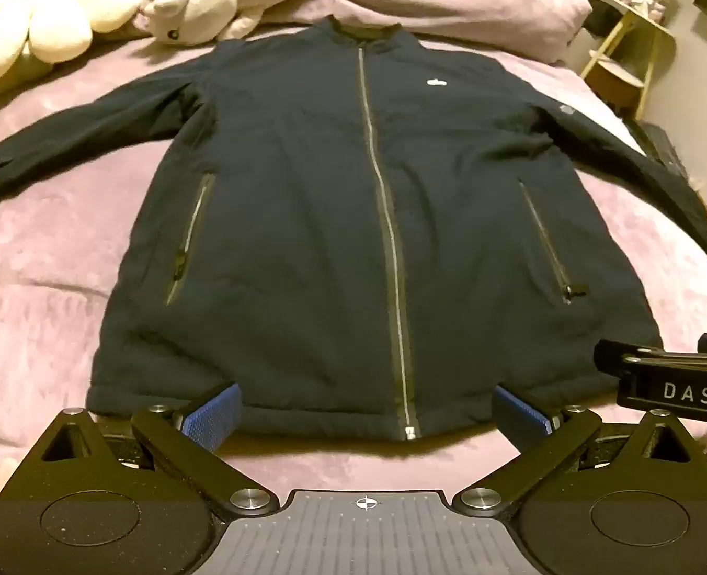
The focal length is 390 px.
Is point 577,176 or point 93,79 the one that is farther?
point 93,79

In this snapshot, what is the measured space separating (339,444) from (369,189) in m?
0.234

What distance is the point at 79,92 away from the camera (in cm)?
50.8

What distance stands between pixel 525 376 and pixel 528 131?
370 mm

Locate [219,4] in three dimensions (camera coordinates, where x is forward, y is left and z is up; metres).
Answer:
(0.566, 0.259, 0.536)

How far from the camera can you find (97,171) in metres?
0.392

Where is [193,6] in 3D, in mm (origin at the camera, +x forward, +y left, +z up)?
(541, 303, 522)

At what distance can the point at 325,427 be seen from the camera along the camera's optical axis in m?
0.256

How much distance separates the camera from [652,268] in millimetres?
394

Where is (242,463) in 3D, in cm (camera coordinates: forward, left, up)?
(25.1, 7.9, -12.5)

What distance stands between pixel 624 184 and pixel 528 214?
0.258 meters

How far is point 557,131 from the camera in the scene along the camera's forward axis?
1.574ft

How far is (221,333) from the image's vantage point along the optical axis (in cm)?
26.5

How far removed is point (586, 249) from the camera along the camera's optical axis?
0.368 meters

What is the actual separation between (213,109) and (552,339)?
1.491 feet

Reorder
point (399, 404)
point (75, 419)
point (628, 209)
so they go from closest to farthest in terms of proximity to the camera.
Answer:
1. point (75, 419)
2. point (399, 404)
3. point (628, 209)

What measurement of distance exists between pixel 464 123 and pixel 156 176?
384 mm

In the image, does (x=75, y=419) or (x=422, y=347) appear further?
(x=422, y=347)

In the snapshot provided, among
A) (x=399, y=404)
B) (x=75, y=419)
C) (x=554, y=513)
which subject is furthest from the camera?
(x=399, y=404)

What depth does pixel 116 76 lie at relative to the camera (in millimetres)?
542

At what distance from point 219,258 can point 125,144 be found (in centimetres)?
27.5

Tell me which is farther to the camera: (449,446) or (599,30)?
(599,30)

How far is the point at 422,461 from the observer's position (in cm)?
26.6
